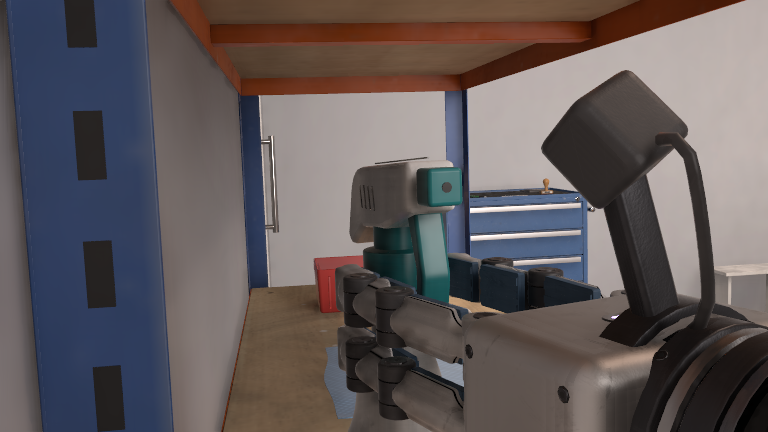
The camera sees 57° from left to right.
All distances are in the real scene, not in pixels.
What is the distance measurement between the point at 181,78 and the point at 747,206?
157.60 inches

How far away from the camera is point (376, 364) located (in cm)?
28.1

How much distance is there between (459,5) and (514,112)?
3040mm

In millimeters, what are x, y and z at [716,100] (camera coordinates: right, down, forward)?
(1817, -631, 3829)

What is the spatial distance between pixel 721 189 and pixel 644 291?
13.518 ft

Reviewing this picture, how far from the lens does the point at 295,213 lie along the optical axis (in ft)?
11.656

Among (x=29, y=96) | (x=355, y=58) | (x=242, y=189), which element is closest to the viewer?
(x=29, y=96)

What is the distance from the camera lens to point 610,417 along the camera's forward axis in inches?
6.52

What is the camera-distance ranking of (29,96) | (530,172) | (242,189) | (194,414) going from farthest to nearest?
(530,172) → (242,189) → (194,414) → (29,96)

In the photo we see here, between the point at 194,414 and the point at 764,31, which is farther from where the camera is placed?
the point at 764,31

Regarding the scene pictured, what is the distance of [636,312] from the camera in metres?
0.186

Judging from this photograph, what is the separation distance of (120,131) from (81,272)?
43 millimetres

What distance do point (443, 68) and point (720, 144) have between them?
10.145ft

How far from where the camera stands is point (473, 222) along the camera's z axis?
321.5cm

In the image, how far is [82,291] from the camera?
0.208 m

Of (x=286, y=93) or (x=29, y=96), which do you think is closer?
(x=29, y=96)

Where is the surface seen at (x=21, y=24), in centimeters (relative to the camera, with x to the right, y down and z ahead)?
(-10.3, -5.4, 19.8)

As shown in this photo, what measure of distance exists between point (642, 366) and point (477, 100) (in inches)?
139.63

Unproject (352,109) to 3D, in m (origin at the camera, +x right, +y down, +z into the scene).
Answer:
(-0.159, -0.539, 3.545)

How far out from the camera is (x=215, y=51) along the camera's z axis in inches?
32.61

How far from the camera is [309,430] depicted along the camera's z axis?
0.690 m

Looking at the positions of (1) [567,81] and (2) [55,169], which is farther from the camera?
(1) [567,81]

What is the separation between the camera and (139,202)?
208 millimetres
